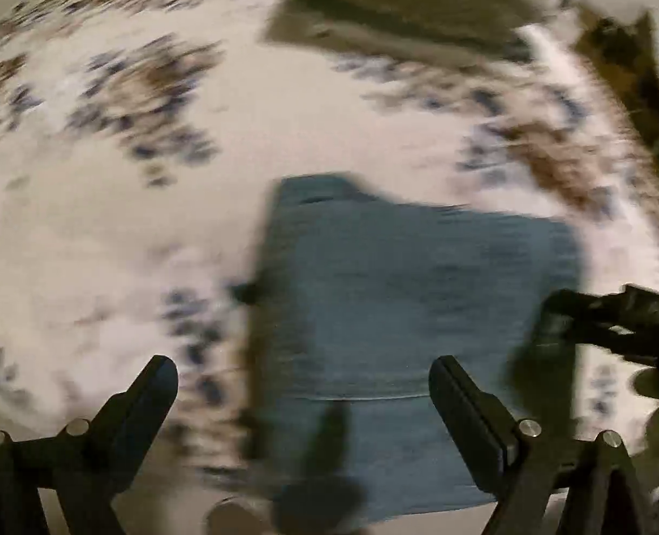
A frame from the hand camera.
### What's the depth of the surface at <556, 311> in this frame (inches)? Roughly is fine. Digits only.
8

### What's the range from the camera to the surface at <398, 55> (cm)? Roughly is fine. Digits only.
32

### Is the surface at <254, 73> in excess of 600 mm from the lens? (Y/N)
N.

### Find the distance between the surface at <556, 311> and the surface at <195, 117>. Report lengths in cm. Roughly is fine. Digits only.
34

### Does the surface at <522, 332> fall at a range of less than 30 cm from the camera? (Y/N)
Y.

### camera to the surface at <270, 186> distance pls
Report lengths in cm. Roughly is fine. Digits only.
24

